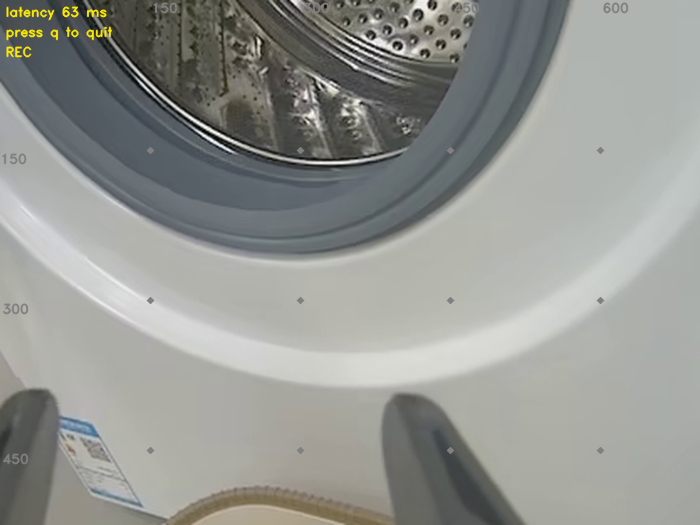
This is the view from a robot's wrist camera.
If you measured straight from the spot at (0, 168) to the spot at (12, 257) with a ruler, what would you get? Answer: Around 0.063 meters, point to point.
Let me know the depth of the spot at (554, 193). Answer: It's about 0.380 meters away.
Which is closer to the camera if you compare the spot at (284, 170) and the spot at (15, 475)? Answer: The spot at (15, 475) is closest.
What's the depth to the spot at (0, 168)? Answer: Roughly 0.533 meters.
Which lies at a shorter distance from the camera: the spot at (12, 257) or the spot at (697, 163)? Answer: Pretty sure it's the spot at (697, 163).
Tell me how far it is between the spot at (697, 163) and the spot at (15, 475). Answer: ~0.305 meters
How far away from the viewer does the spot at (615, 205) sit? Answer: The spot at (615, 205) sits about 0.369 meters away.
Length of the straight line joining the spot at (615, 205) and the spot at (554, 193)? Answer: 0.025 meters
